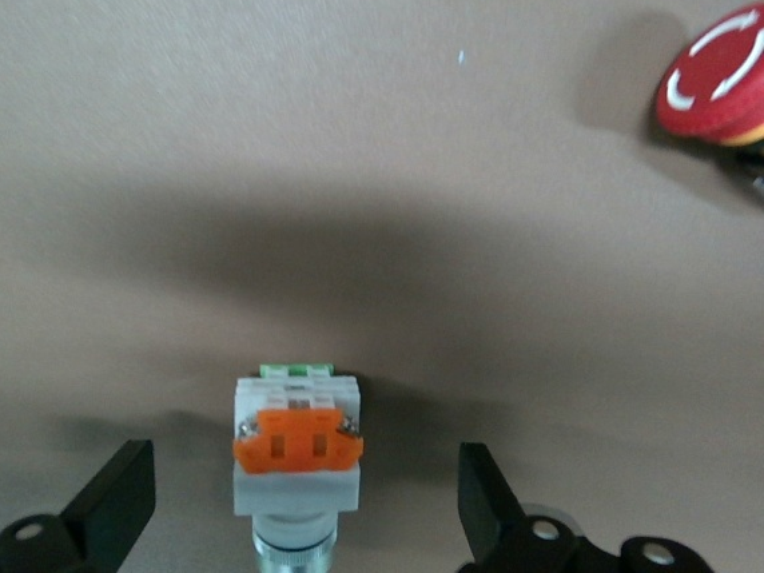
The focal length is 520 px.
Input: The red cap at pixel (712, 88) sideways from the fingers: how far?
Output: right 4.4 inches
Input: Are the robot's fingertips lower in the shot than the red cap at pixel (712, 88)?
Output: yes
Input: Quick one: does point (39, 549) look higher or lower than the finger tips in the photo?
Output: lower
